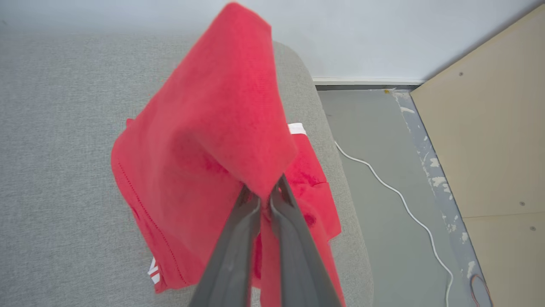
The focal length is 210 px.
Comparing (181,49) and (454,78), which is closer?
(181,49)

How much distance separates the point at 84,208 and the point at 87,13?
0.371m

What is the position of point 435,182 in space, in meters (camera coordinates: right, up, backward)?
(0.637, -0.050, -0.803)

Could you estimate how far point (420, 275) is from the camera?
0.679 metres

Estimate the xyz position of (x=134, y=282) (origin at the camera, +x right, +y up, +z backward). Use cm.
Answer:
(-14.0, -11.4, -20.6)

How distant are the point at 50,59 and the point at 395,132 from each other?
964mm

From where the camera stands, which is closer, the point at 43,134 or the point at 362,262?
the point at 43,134

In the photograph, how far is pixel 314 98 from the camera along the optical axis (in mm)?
370

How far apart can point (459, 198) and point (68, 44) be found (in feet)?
3.761

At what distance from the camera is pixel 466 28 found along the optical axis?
58.0cm

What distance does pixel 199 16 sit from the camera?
40.3 cm

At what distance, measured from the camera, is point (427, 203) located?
0.762 m

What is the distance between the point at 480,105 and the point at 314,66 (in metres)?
0.588

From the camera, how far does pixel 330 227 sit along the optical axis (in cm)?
27.9

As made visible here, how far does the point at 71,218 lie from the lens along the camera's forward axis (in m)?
0.201

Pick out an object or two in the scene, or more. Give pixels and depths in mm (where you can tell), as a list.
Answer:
- grey table (55, 149): 212 mm
- white cable (396, 191)
- floor (372, 181): 731 mm
- red garment (205, 128)

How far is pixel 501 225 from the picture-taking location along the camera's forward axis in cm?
65.2

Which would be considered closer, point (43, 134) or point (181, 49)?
point (43, 134)
